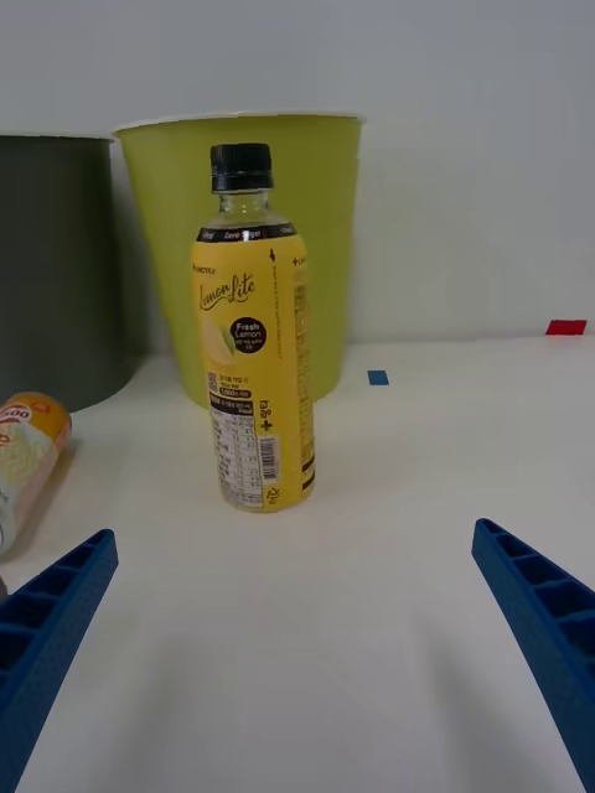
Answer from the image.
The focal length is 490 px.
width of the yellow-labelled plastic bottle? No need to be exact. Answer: approx. 6 centimeters
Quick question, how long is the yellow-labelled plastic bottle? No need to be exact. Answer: approx. 20 centimeters
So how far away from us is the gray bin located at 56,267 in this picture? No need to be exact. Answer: approx. 39 centimeters
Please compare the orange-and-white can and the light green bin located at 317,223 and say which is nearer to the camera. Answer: the orange-and-white can
